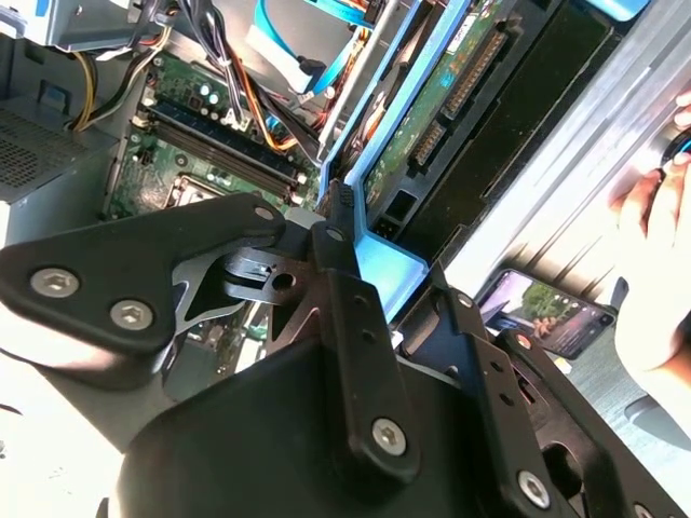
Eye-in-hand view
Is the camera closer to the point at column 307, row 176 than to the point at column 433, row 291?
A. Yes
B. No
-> B
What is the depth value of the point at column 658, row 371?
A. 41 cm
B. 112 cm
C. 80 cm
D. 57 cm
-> D
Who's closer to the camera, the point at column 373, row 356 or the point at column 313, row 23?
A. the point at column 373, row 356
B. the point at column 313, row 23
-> A
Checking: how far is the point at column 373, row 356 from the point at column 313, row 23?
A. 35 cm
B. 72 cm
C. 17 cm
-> A
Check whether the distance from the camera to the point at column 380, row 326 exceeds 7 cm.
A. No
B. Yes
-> B
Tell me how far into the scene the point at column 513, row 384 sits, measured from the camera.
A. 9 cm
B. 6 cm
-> A
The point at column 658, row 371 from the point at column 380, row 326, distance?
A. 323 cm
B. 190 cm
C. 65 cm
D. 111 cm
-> C
